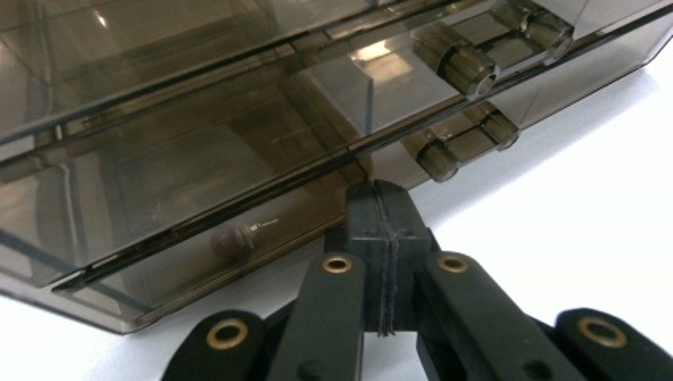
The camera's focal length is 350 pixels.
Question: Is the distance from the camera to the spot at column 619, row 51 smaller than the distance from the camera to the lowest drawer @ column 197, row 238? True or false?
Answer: False.

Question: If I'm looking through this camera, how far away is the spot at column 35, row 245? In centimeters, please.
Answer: 6.1 centimeters.

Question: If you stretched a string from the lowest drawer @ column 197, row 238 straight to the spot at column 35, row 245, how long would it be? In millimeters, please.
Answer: 30 millimeters.

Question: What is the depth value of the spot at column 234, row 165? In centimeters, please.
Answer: 7.2 centimeters.

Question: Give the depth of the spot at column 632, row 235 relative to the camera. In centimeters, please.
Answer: 11.4 centimeters.

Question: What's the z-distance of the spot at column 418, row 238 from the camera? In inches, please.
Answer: 2.6 inches.

